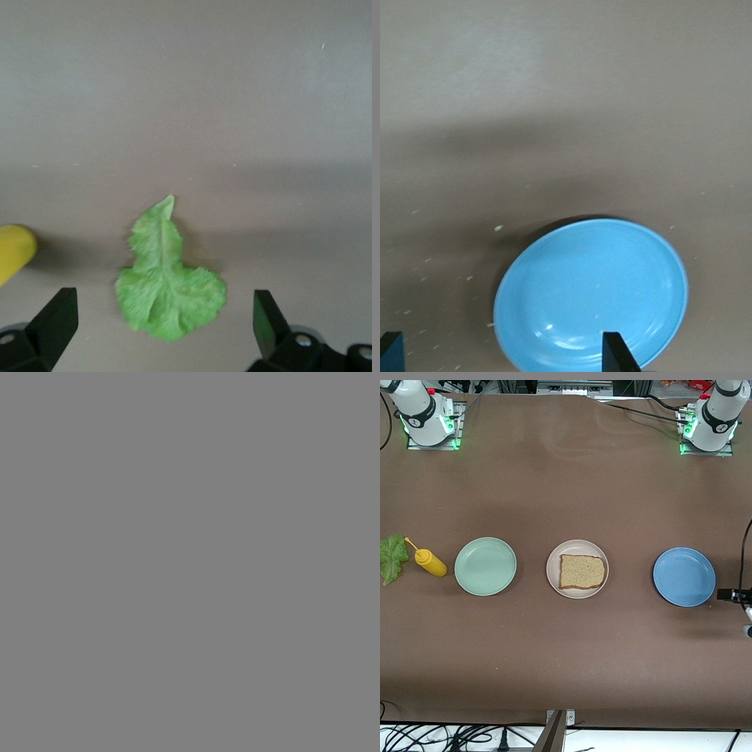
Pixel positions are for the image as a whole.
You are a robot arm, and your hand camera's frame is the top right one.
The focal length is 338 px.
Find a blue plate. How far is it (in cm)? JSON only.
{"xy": [593, 299], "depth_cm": 35.7}
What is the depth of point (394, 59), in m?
0.27
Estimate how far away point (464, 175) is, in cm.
30.9
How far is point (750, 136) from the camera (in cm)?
32.3
